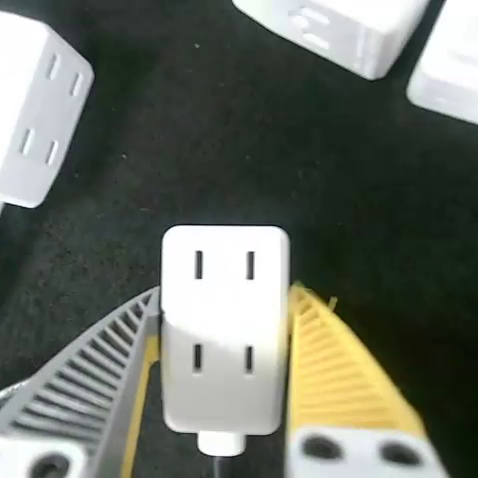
Prompt: If only the right half of the picture were kept, would the white socket block seen at 361,35 be cropped out?
(A) yes (B) no
Response: B

Prompt: If pixel rows were numbered from the bottom of the photo upward, which of the white socket block seen at 361,35 or the white plug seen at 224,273 would sit on a higher-numbered row?
(A) the white plug (B) the white socket block
Response: B

Prompt: The gripper is over the white socket block seen at 361,35 and must go to the white plug. Which way across the image should it move, right or left?
(A) right (B) left
Response: B

